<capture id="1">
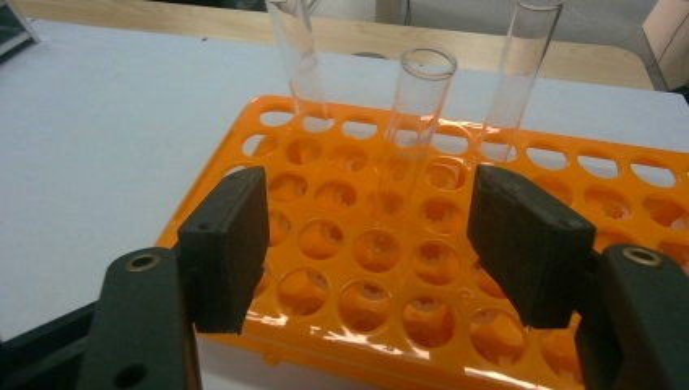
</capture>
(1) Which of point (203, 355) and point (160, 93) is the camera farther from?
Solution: point (160, 93)
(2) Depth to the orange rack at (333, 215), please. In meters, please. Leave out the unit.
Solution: 0.147
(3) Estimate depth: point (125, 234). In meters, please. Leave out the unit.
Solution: 0.202
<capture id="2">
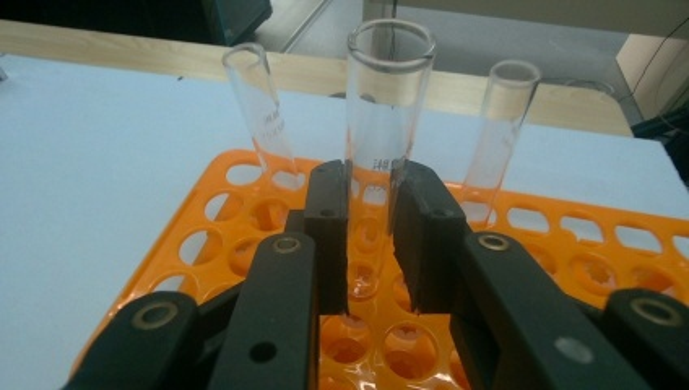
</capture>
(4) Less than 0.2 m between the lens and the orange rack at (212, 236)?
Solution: yes
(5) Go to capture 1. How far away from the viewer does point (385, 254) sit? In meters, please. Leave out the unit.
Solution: 0.136
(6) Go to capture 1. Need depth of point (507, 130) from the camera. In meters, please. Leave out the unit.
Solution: 0.164
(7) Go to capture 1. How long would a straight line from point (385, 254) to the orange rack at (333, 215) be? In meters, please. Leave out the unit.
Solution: 0.027
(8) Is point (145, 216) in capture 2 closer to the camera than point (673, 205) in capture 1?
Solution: no
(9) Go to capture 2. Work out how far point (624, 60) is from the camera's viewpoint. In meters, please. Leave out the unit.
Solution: 1.639
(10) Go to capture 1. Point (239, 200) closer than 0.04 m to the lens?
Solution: no
